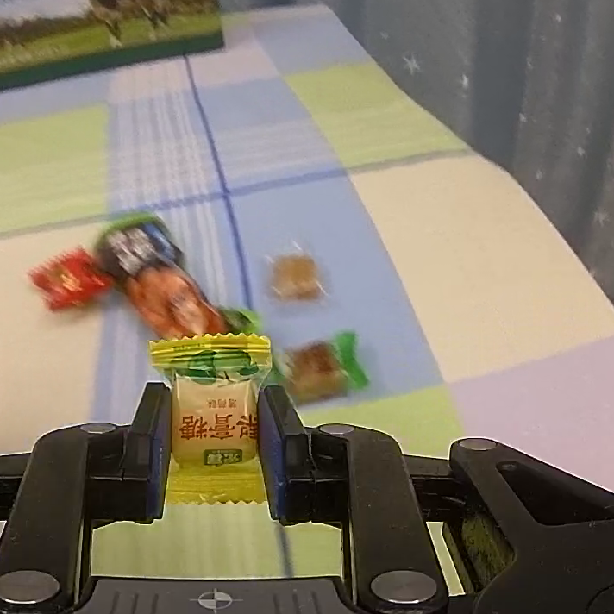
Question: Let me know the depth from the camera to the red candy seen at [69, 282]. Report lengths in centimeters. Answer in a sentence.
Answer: The camera is separated from the red candy seen at [69, 282] by 31.7 cm.

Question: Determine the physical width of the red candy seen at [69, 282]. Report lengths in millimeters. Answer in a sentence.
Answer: To fit around the red candy seen at [69, 282], the fingers should spread 31 mm.

